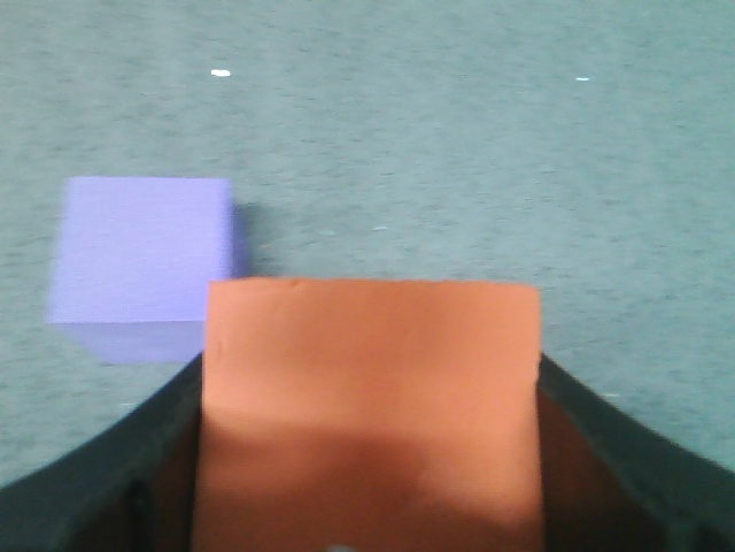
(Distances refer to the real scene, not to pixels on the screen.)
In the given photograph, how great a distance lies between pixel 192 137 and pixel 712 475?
0.945 feet

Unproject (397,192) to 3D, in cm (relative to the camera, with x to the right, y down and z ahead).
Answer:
(1.6, -3.1, 30.5)

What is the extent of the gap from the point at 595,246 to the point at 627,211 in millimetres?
32

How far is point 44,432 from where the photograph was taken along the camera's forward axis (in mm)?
238

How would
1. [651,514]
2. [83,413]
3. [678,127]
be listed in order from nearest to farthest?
[651,514] → [83,413] → [678,127]

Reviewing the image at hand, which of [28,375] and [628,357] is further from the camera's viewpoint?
[628,357]

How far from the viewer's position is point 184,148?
0.994 feet

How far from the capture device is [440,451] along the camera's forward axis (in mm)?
91

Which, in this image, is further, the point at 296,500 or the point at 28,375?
the point at 28,375

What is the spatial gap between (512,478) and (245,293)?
0.175ft

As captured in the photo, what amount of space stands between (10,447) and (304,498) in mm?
206

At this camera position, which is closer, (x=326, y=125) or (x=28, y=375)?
(x=28, y=375)

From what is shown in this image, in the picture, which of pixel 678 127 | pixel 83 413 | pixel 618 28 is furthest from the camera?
pixel 618 28

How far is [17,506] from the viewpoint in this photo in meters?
0.063

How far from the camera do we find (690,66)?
367 millimetres

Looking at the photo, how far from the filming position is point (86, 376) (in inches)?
9.81

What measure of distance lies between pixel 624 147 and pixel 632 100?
38 mm

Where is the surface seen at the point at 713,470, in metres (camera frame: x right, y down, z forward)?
(0.043, 0.028, 0.071)

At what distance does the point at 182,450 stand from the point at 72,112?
28.0 centimetres

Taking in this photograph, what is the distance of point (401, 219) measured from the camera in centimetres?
29.8

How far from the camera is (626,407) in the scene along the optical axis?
0.267 m

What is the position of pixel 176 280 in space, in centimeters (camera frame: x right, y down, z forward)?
(-7.1, 1.1, 21.0)

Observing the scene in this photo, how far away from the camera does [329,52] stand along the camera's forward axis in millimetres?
342
